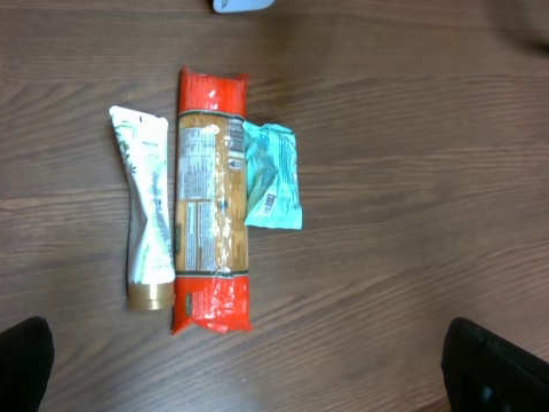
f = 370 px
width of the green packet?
60 mm.

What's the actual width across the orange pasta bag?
79 mm.

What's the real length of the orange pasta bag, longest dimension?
285 mm.

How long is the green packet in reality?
124 mm.

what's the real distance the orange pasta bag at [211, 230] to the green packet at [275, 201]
86 mm.

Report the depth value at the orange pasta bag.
405 mm.

